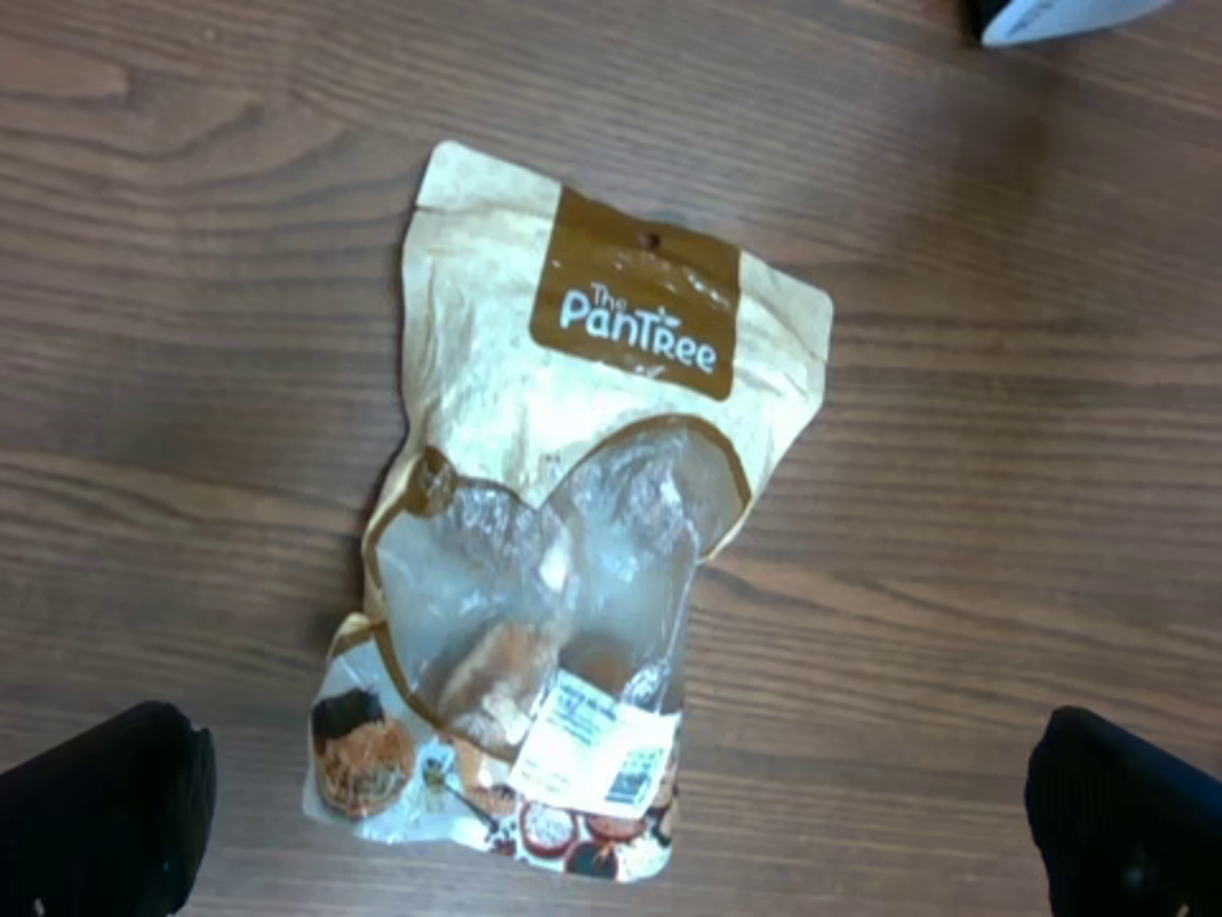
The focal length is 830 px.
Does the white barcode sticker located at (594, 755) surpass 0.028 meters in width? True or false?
true
